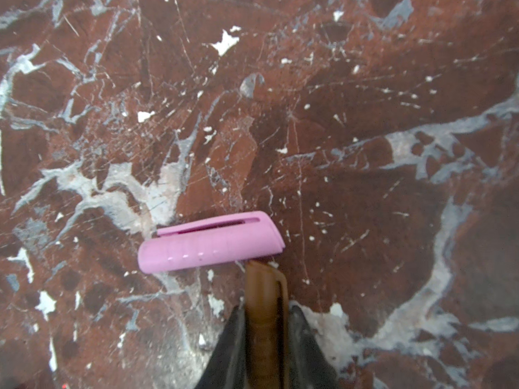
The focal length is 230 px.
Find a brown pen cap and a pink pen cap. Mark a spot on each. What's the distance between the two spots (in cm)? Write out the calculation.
Brown pen cap: at (265, 290), depth ≈ 9.0 cm
Pink pen cap: at (209, 241), depth ≈ 9.4 cm
Difference in the image plane ≈ 2.8 cm
Depth difference = 9.4 - 9.0 = 0.4 cm
Distance = sqrt(difference in the image plane^2 + depth difference^2) = sqrt(2.8^2 + 0.4^2) = 2.8 cm
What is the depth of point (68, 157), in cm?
11.5
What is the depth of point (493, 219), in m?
0.092
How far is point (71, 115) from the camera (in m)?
0.116
